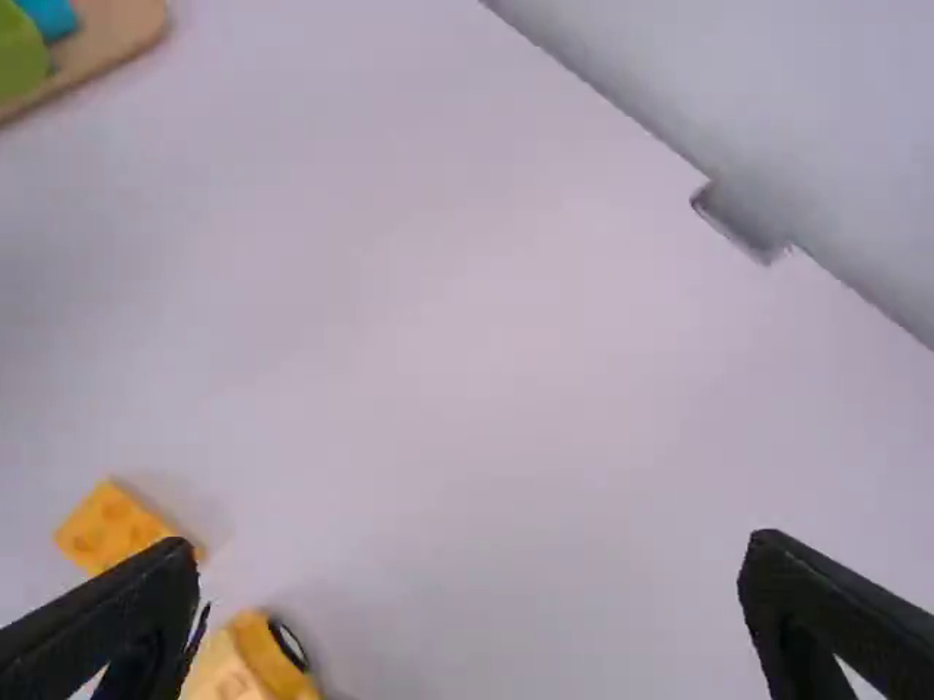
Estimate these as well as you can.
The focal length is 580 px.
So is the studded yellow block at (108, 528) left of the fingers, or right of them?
left
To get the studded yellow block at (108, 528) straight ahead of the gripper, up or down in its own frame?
down
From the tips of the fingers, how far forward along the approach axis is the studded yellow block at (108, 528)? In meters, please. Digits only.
0.12
